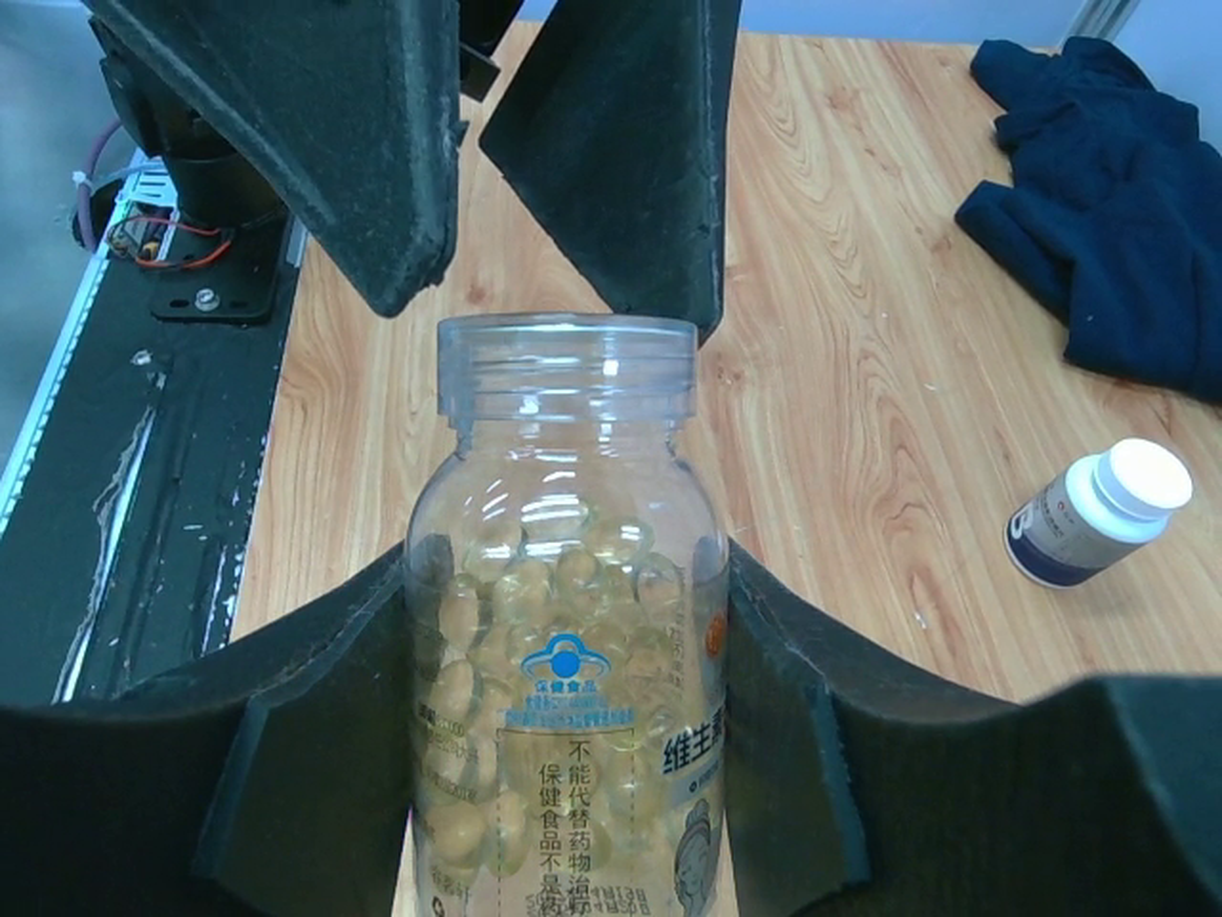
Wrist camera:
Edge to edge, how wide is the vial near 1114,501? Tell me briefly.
The vial near 1114,501 has a width of 5.0 centimeters.
